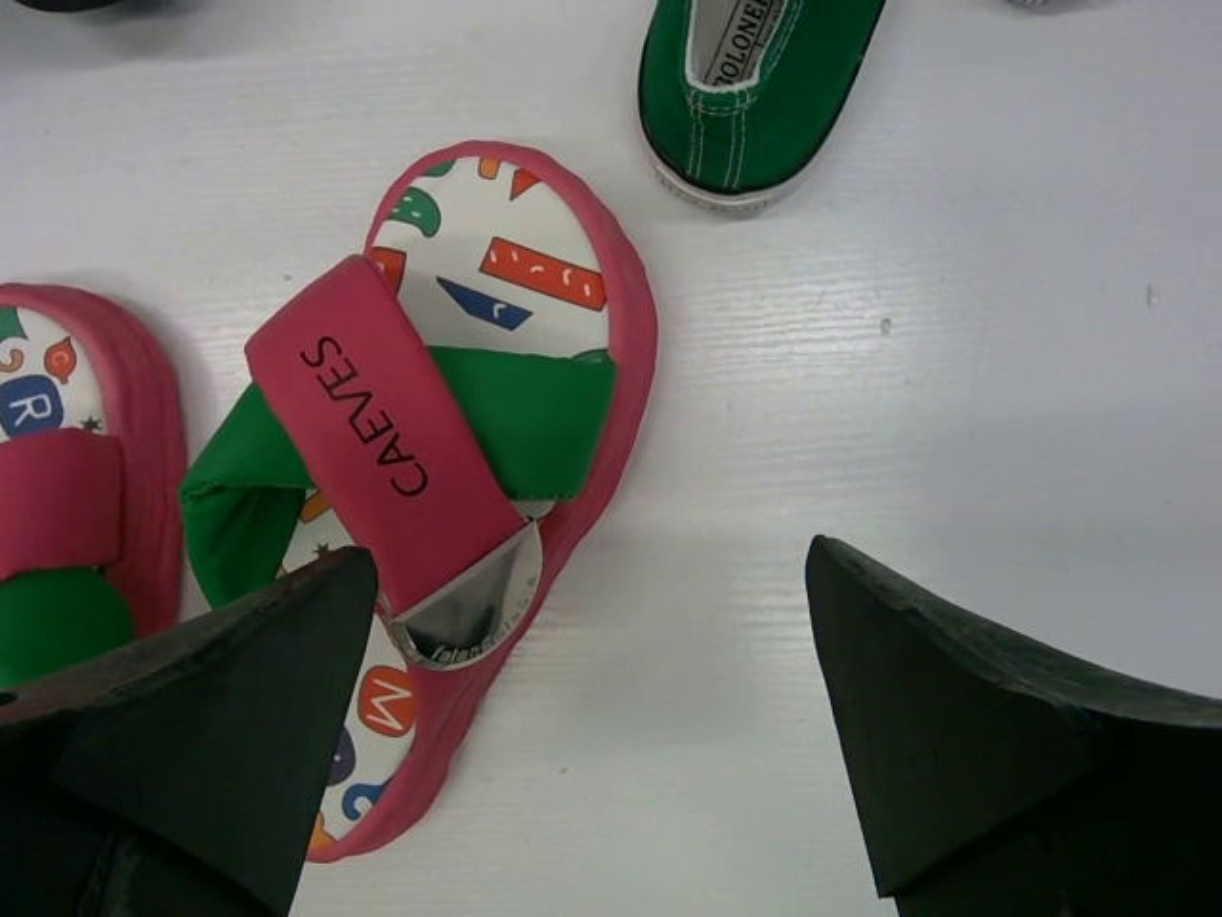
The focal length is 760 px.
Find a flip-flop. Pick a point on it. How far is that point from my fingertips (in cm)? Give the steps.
Where the fingertips would meet: pixel (588, 562), depth: about 14.9 cm
Flip-flop: pixel (461, 373), depth: about 21.0 cm
Forward = object depth - fingertip depth = 21.0 - 14.9 = 6.1 cm
Right of the fingertips: about -3.7 cm
Down from the fingertips: about -4.4 cm
Distance = sqrt(forward^2 + right^2 + down^2) = sqrt(6.1^2 + (-3.7)^2 + (-4.4)^2) = 8.4 cm
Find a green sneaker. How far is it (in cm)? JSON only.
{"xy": [745, 86], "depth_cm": 18.9}
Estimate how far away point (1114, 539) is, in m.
0.267
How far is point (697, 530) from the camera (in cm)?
27.5
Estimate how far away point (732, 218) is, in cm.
26.6
